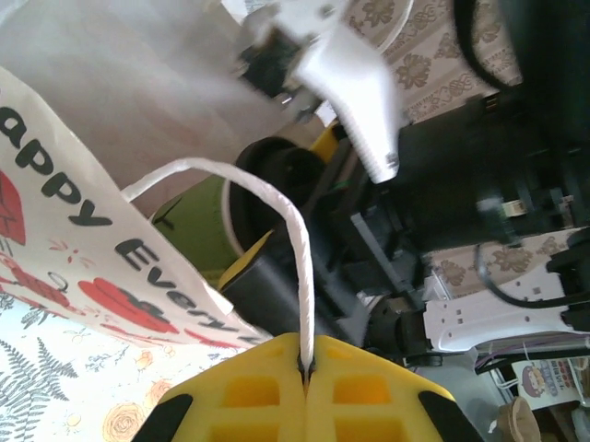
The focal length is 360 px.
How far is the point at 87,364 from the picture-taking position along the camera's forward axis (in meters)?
0.33

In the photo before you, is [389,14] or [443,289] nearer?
[389,14]

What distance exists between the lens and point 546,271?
33.9cm

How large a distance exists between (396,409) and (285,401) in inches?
0.75

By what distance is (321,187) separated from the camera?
0.14m

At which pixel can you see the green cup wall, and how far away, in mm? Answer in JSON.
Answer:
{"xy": [198, 222], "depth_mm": 193}

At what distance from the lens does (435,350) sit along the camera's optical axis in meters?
0.46

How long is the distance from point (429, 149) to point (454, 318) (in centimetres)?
36.6

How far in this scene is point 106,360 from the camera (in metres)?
0.34

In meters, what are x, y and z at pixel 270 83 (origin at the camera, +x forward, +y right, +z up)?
(0.131, -0.010, 0.051)

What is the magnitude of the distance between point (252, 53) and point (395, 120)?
6.5 centimetres

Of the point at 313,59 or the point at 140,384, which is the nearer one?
the point at 313,59

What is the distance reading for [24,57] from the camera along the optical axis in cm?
35.4

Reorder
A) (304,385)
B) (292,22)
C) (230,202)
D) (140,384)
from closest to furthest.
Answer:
(304,385) < (292,22) < (230,202) < (140,384)

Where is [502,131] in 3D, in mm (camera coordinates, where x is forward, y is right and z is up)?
(121, 69, 31)

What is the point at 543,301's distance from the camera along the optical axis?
32.2 cm

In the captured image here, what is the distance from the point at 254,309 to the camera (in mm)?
152
